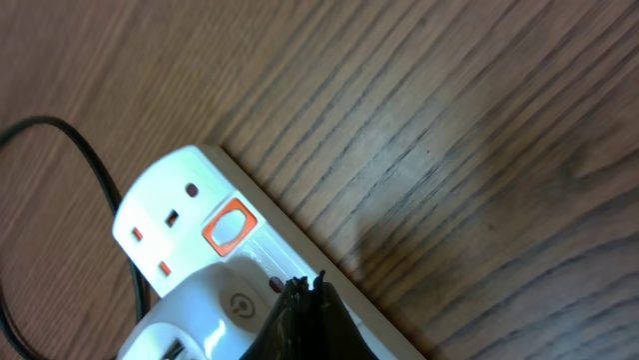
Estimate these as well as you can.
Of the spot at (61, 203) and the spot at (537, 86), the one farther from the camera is the spot at (61, 203).
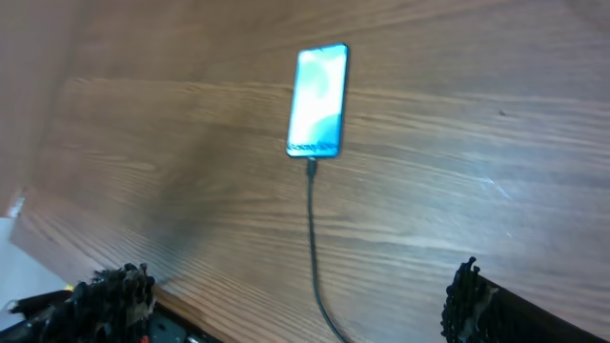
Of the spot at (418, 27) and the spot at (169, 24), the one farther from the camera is the spot at (169, 24).
